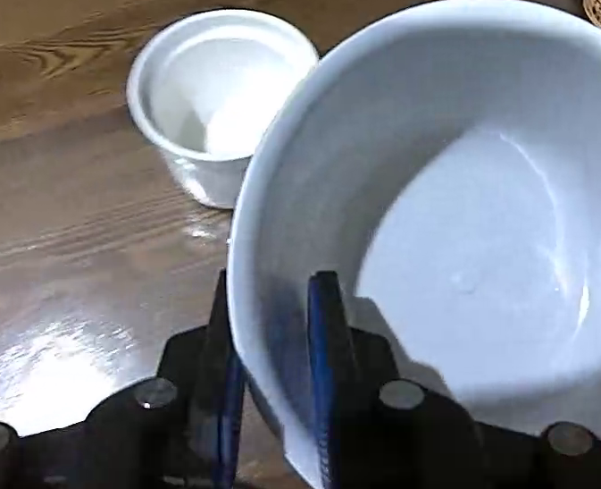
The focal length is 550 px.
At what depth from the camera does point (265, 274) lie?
0.353 feet

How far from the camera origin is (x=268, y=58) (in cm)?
24.9

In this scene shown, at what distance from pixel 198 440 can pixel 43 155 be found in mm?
254

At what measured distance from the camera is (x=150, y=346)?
0.799ft

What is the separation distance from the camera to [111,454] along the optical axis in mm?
69

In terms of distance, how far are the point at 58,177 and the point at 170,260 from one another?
8.3 cm

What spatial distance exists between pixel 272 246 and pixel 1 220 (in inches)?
8.67

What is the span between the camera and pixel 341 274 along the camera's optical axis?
0.141 meters

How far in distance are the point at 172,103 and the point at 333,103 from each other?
150 mm

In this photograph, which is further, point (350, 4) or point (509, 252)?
point (350, 4)

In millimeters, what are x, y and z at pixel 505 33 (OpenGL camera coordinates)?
(48, 47, -113)

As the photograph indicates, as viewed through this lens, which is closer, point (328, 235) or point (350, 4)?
point (328, 235)

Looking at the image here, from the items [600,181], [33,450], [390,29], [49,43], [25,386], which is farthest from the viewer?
[49,43]

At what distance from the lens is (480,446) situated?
0.071 meters

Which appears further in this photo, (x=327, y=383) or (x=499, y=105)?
(x=499, y=105)

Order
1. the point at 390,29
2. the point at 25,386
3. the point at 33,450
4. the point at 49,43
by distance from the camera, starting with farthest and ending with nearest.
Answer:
1. the point at 49,43
2. the point at 25,386
3. the point at 390,29
4. the point at 33,450

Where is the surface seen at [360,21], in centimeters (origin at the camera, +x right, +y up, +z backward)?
(3.9, 14.0, -32.5)

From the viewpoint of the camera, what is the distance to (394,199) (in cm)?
14.5

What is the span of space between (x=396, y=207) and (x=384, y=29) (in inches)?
2.04

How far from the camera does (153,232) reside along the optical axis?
266 mm

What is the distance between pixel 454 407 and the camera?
3.13 inches

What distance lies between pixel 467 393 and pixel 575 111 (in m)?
0.079

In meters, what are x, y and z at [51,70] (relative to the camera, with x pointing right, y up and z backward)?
(-0.158, 0.105, -0.307)
